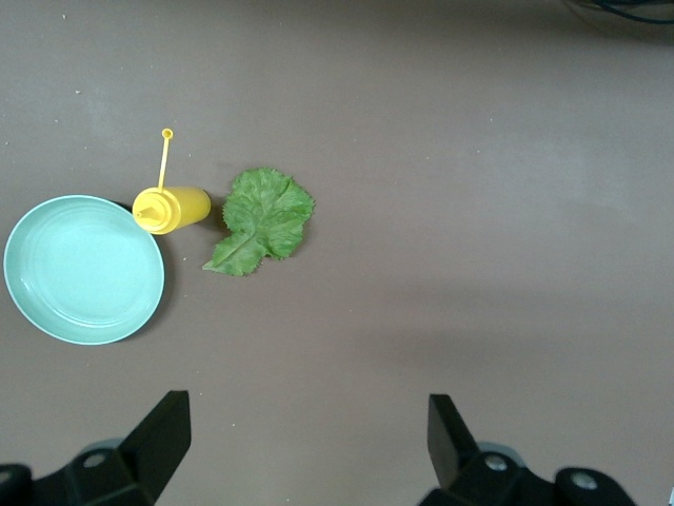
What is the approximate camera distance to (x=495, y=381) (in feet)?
2.002

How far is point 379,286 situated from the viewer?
578 millimetres

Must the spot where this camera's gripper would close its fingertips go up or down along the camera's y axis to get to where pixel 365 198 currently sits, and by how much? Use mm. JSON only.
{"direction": "up", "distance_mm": 137}

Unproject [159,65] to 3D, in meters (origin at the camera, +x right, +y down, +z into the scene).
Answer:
(-0.231, -0.242, 0.518)

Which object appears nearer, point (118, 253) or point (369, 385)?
point (118, 253)

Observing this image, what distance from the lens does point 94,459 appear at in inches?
4.14

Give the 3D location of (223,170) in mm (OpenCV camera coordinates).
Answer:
(-155, -113, 543)

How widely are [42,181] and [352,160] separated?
40.9 centimetres

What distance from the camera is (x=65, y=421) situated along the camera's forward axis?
0.578 metres

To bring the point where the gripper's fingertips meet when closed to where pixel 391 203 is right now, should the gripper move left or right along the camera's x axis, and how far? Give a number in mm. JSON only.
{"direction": "right", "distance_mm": 82}

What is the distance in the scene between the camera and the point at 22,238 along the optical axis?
517mm

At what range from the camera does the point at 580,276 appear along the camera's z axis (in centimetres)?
59.4

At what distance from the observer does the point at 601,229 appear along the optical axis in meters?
0.586

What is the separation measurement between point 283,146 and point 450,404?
18.23 inches

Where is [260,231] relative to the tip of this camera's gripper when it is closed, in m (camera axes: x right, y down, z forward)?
(-0.094, -0.091, 0.377)

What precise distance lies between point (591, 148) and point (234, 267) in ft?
1.721

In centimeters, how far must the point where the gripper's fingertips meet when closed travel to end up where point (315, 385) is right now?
45.0

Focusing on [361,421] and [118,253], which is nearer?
[118,253]

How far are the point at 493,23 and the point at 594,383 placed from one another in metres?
0.543

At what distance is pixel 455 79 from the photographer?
0.544 m

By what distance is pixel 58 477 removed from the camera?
10.2 centimetres

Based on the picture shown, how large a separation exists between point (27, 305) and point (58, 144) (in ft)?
0.701

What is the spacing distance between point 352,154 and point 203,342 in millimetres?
333

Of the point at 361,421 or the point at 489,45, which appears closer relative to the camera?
the point at 489,45

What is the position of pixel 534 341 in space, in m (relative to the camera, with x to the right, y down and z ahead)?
(0.291, 0.128, 0.605)
